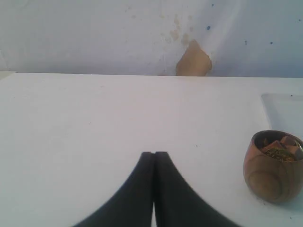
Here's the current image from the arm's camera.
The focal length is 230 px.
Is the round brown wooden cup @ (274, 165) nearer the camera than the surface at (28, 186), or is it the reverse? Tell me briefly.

Closer: the round brown wooden cup @ (274, 165)

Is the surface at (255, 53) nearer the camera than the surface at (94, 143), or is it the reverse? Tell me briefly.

Closer: the surface at (94, 143)

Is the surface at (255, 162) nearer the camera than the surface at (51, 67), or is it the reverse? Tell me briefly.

Closer: the surface at (255, 162)

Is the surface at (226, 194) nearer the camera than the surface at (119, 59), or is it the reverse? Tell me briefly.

Closer: the surface at (226, 194)

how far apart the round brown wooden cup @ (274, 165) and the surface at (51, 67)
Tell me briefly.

roughly 736 mm

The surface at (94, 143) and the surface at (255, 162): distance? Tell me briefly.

271 mm or so.

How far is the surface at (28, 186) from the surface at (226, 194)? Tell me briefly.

284 mm or so.

